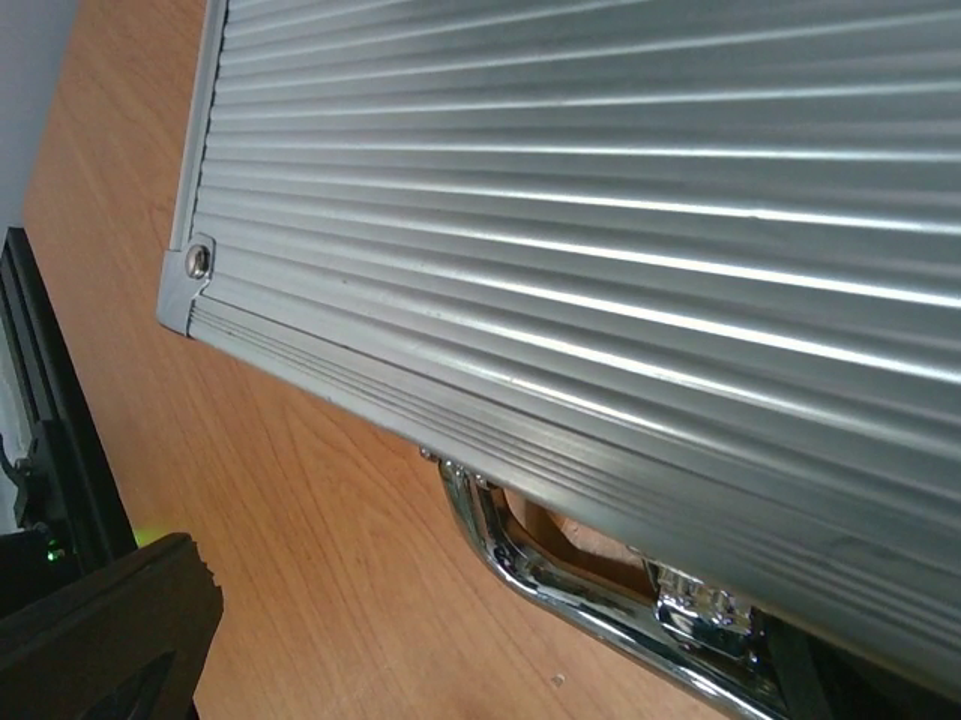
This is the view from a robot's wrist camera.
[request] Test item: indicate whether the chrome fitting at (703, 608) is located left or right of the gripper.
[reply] right
